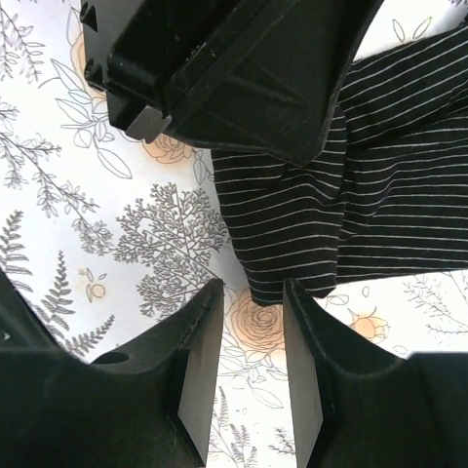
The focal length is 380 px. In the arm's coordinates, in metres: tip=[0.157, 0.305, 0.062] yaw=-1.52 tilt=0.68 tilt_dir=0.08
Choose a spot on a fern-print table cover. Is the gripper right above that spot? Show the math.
Fern-print table cover: pixel (100, 223)
Going straight down, the gripper lands at: (254, 274)
Offset right in the picture ≈ -0.078 m
Offset up in the picture ≈ 0.018 m
Picture right, in the arm's axes = (cos(yaw), sin(yaw)) = (cos(-1.52), sin(-1.52)) = (0.051, -0.999)
Picture up, in the arm's axes = (-sin(yaw), cos(yaw)) = (0.999, 0.051)
Move = offset right × picture right + offset up × picture up = -0.078 × (0.051, -0.999) + 0.018 × (0.999, 0.051) = (0.014, 0.079) m
Target = tip + move = (0.157, 0.305) + (0.014, 0.079) = (0.171, 0.384) m
Length of the move = √(0.014² + 0.079²) = 0.080 m
Lined up (within 0.02 m)? 0.080 ≥ 0.02, so no
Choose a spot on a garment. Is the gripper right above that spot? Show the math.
Garment: pixel (427, 180)
Going straight down, the gripper lands at: (254, 274)
Offset right in the picture ≈ 0.075 m
Offset up in the picture ≈ 0.040 m
Picture right, in the arm's axes = (cos(yaw), sin(yaw)) = (cos(-1.52), sin(-1.52)) = (0.051, -0.999)
Picture up, in the arm's axes = (-sin(yaw), cos(yaw)) = (0.999, 0.051)
Move = offset right × picture right + offset up × picture up = 0.075 × (0.051, -0.999) + 0.040 × (0.999, 0.051) = (0.044, -0.073) m
Target = tip + move = (0.157, 0.305) + (0.044, -0.073) = (0.201, 0.232) m
Length of the move = √(0.044² + (-0.073)²) = 0.085 m
Lined up (within 0.02 m)? 0.085 ≥ 0.02, so no
